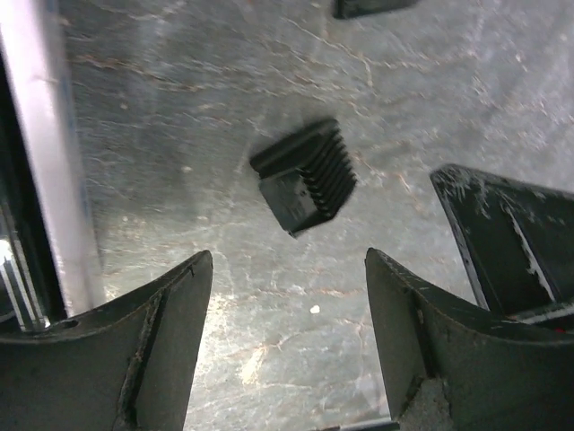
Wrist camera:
Prompt: Looking at this photo, what's the depth of the spot at pixel column 402, row 374?
Response: It's roughly 0.101 m from the lens.

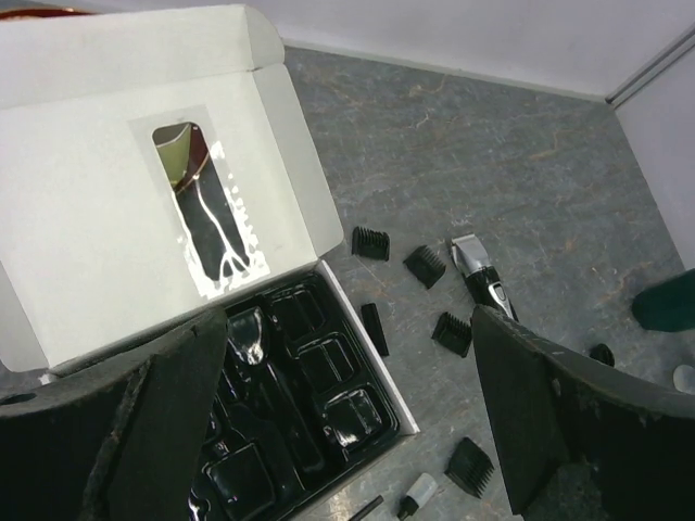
Prompt: Looking at this photo, what's the depth of the spot at pixel column 420, row 295?
Response: It's roughly 0.559 m from the lens.

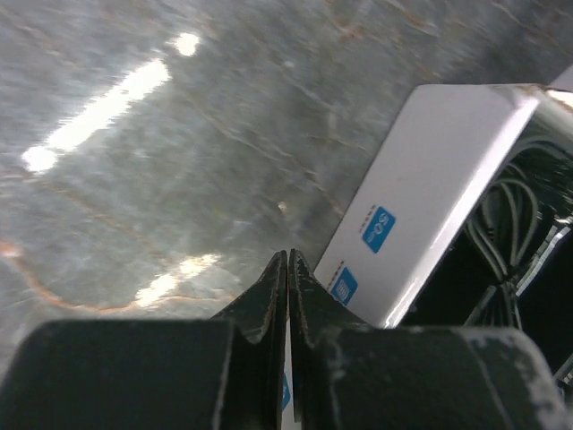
Prompt: Looking at this photo, what's the depth of the spot at pixel column 314, row 243?
Response: It's roughly 0.169 m from the lens.

